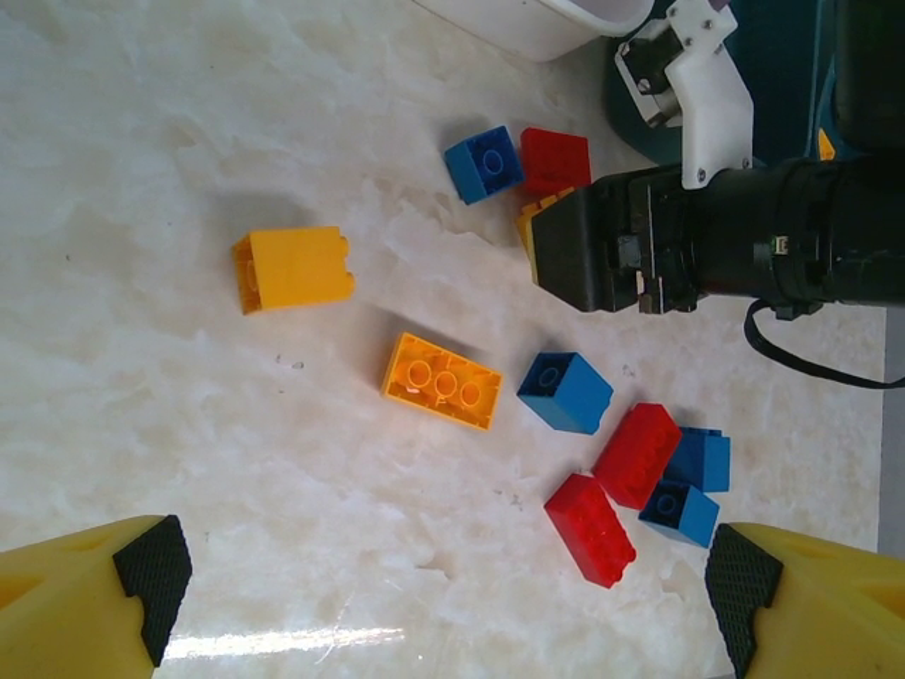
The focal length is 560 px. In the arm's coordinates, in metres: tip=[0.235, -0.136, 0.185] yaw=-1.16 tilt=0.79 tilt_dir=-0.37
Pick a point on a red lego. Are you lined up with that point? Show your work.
Red lego: at (580, 509)
Spot straight below the gripper: (212, 449)
Error right in the image ≈ 0.202 m
Error up in the image ≈ -0.045 m
Image right, in the arm's axes = (cos(yaw), sin(yaw)) = (cos(-1.16), sin(-1.16)) = (0.399, -0.917)
Image up, in the arm's axes = (-sin(yaw), cos(yaw)) = (0.917, 0.399)
Move = error right × image right + error up × image up = 0.202 × (0.399, -0.917) + (-0.045) × (0.917, 0.399) = (0.039, -0.203) m
Goal = tip + move = (0.235, -0.136) + (0.039, -0.203) = (0.274, -0.339) m
Distance to move = √(0.039² + (-0.203)²) = 0.207 m
Lined up (within 0.02 m)? 0.207 ≥ 0.02, so no
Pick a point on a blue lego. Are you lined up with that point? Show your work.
Blue lego: at (485, 166)
Spot straight below the gripper: (212, 449)
Error right in the image ≈ 0.127 m
Error up in the image ≈ 0.143 m
Image right, in the arm's axes = (cos(yaw), sin(yaw)) = (cos(-1.16), sin(-1.16)) = (0.399, -0.917)
Image up, in the arm's axes = (-sin(yaw), cos(yaw)) = (0.917, 0.399)
Move = error right × image right + error up × image up = 0.127 × (0.399, -0.917) + 0.143 × (0.917, 0.399) = (0.182, -0.059) m
Goal = tip + move = (0.235, -0.136) + (0.182, -0.059) = (0.417, -0.195) m
Distance to move = √(0.182² + (-0.059)²) = 0.191 m
Lined up (within 0.02 m)? 0.191 ≥ 0.02, so no
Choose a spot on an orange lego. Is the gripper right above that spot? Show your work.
Orange lego: at (431, 378)
Spot straight below the gripper: (212, 449)
Error right in the image ≈ 0.096 m
Error up in the image ≈ 0.031 m
Image right, in the arm's axes = (cos(yaw), sin(yaw)) = (cos(-1.16), sin(-1.16)) = (0.399, -0.917)
Image up, in the arm's axes = (-sin(yaw), cos(yaw)) = (0.917, 0.399)
Move = error right × image right + error up × image up = 0.096 × (0.399, -0.917) + 0.031 × (0.917, 0.399) = (0.067, -0.076) m
Goal = tip + move = (0.235, -0.136) + (0.067, -0.076) = (0.302, -0.212) m
Distance to move = √(0.067² + (-0.076)²) = 0.101 m
Lined up (within 0.02 m)? 0.101 ≥ 0.02, so no
